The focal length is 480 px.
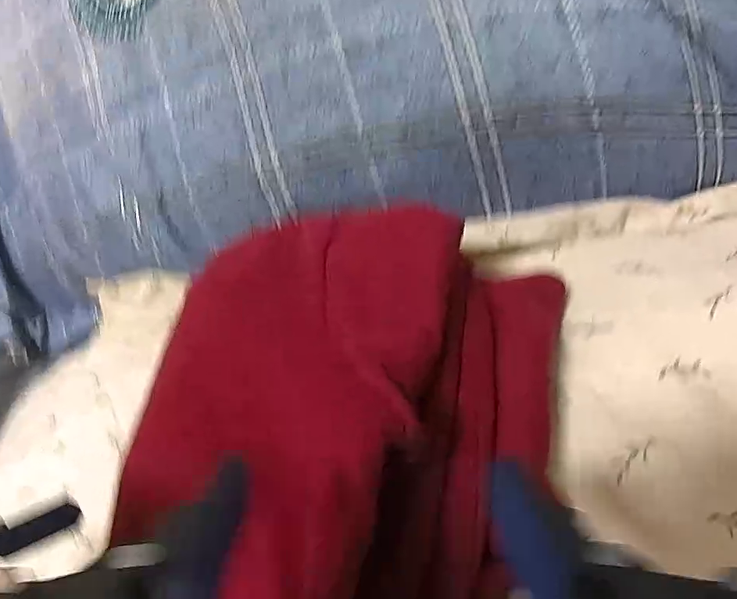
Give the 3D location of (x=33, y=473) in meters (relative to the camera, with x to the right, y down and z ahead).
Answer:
(-0.280, 0.140, 0.311)

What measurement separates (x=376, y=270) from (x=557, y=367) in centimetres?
10.0

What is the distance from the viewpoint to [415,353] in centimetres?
20.1

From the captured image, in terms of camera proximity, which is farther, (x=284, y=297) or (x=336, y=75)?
(x=336, y=75)

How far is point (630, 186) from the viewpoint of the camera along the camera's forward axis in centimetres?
28.3

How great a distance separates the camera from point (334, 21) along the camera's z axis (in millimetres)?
295

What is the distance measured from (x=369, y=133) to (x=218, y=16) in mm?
157

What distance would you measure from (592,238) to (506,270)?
2.41 inches

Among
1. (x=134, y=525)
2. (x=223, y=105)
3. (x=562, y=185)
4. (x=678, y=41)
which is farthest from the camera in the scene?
(x=223, y=105)

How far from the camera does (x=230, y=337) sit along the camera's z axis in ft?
0.792

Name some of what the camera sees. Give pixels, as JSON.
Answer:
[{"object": "red cloth", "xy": [355, 425]}]

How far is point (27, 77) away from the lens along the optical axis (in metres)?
0.381

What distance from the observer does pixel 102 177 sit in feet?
1.316

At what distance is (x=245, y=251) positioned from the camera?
0.283m

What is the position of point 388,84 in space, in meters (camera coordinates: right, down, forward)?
(0.014, -0.146, 0.304)

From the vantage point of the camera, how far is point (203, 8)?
0.315 metres

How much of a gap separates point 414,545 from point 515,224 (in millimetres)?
219

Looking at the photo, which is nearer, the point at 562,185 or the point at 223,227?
the point at 562,185
